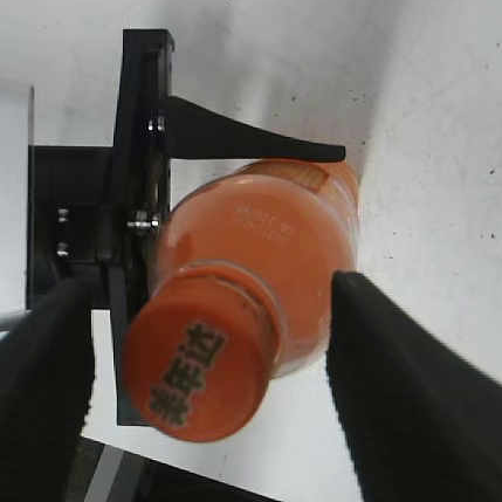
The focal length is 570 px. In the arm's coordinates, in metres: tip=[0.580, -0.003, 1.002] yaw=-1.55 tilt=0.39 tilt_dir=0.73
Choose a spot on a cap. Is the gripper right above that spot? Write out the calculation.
Cap: at (201, 368)
Spot straight below the gripper: (212, 320)
Offset right in the picture ≈ 0.003 m
Offset up in the picture ≈ -0.002 m
Picture right, in the arm's axes = (cos(yaw), sin(yaw)) = (cos(-1.55), sin(-1.55)) = (0.021, -1.000)
Picture up, in the arm's axes = (-sin(yaw), cos(yaw)) = (1.000, 0.021)
Move = offset right · picture right + offset up · picture up = 0.003 · (0.021, -1.000) + (-0.002) · (1.000, 0.021) = (-0.002, -0.003) m
New position = tip + move = (0.580, -0.003) + (-0.002, -0.003) = (0.578, -0.006) m
Distance to move = √((-0.002)² + (-0.003)²) = 0.004 m
Lined up (within 0.02 m)? 0.004 < 0.02, so yes
